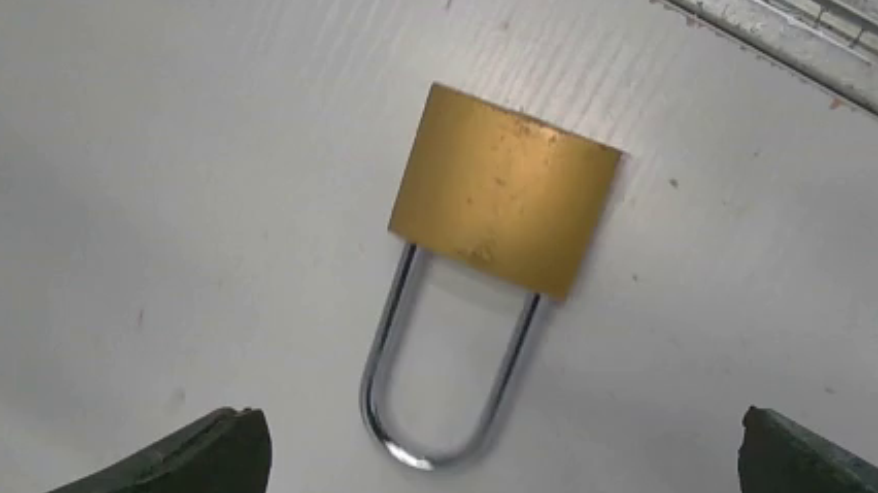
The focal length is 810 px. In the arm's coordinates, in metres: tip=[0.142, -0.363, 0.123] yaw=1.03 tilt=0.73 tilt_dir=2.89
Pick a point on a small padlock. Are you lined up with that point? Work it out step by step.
Small padlock: at (501, 192)
Spot straight below the gripper: (586, 335)
Error right in the image ≈ -0.021 m
Error up in the image ≈ 0.042 m
Image right, in the arm's axes = (cos(yaw), sin(yaw)) = (cos(1.03), sin(1.03)) = (0.515, 0.857)
Image up, in the arm's axes = (-sin(yaw), cos(yaw)) = (-0.857, 0.515)
Move = error right × image right + error up × image up = -0.021 × (0.515, 0.857) + 0.042 × (-0.857, 0.515) = (-0.047, 0.004) m
New position = tip + move = (0.142, -0.363) + (-0.047, 0.004) = (0.095, -0.359) m
Distance to move = √((-0.047)² + 0.004²) = 0.047 m
Lined up (within 0.02 m)? 0.047 ≥ 0.02, so no
